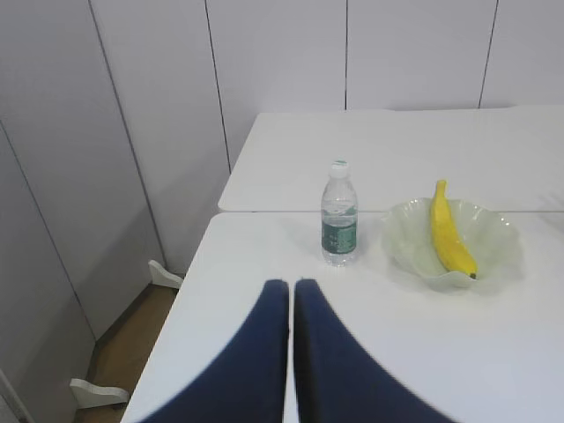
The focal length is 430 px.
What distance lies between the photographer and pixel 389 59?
1.26 meters

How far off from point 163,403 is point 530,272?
559mm

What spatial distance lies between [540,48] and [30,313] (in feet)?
5.03

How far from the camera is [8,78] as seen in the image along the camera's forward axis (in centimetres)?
103.9

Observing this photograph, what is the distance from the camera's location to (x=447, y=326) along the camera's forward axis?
0.59 meters

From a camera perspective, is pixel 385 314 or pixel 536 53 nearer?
pixel 385 314

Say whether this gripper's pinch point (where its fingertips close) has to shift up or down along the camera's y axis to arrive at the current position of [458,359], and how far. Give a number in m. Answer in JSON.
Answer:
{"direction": "down", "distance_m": 0.170}

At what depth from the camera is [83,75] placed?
49.50 inches

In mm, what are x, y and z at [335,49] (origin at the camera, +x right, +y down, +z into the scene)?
(152, -426, 1260)

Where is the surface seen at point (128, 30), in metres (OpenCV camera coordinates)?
(-0.457, -0.493, 1.294)

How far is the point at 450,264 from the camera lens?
0.65 meters

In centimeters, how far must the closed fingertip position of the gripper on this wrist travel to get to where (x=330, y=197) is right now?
54.3

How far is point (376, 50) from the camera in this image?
125.1cm

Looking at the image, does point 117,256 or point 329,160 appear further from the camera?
point 117,256

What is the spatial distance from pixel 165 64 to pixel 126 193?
46.2cm

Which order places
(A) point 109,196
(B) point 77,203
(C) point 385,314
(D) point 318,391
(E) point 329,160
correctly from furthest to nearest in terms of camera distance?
(A) point 109,196
(B) point 77,203
(E) point 329,160
(C) point 385,314
(D) point 318,391

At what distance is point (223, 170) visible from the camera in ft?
4.99

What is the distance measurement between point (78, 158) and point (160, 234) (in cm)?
52.8

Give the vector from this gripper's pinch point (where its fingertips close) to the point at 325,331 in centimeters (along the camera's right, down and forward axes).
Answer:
(0.6, -0.4, -3.2)

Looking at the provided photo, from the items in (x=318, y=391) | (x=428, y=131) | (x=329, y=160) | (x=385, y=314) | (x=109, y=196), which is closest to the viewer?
(x=318, y=391)

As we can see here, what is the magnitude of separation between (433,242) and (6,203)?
0.98 meters

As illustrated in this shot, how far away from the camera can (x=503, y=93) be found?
1.29 m

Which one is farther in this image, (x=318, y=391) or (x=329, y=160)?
(x=329, y=160)

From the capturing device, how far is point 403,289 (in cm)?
65.6

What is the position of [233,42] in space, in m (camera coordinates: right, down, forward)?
(-0.143, -0.454, 1.280)

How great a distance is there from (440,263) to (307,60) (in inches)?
31.50

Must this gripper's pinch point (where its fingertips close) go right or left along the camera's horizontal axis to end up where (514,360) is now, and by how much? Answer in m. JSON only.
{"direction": "right", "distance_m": 0.281}
